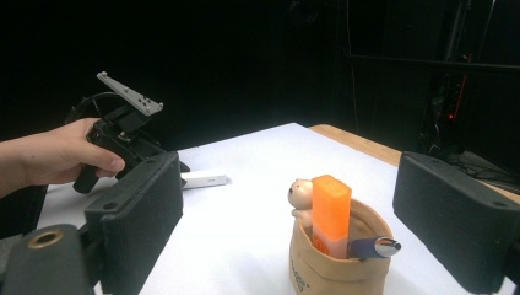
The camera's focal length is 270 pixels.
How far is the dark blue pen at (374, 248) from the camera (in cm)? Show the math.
Physical span ≈ 1.1 cm
Edge pixels: (374, 237), (374, 257)
Span in the image = 257 - 237 = 20 px
Depth = focal length × physical span / span in the image = 270 × 1.1 / 20 = 14.8 cm
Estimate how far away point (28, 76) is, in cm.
78.3
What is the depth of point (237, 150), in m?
0.528
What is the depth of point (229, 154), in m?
0.513
